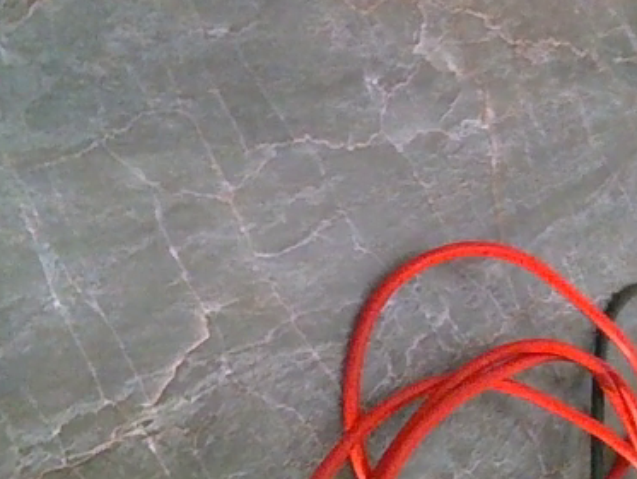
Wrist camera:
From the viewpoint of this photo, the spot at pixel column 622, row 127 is 19.5 centimeters away.
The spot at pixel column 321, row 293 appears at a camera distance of 13.6 centimeters.
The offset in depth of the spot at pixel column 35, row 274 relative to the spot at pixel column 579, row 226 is -7.1 centimeters.
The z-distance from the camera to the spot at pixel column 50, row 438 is 10.6 centimeters.
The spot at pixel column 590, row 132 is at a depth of 18.7 centimeters.
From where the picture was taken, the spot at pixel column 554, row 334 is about 16.9 centimeters away.
